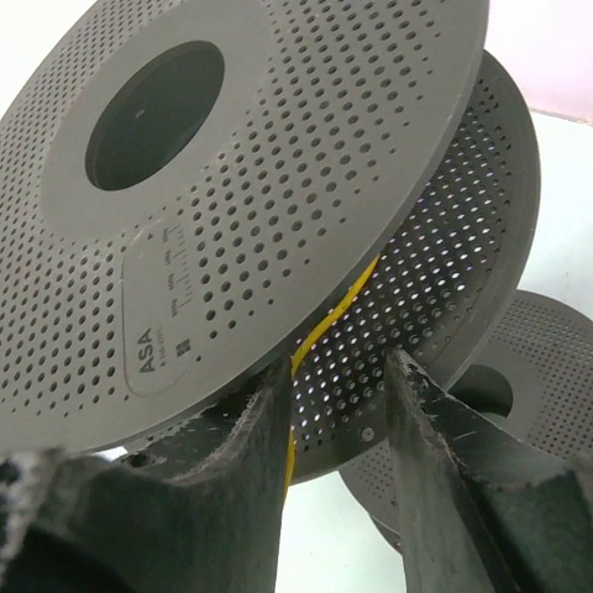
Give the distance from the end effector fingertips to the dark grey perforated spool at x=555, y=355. ~24.9 cm
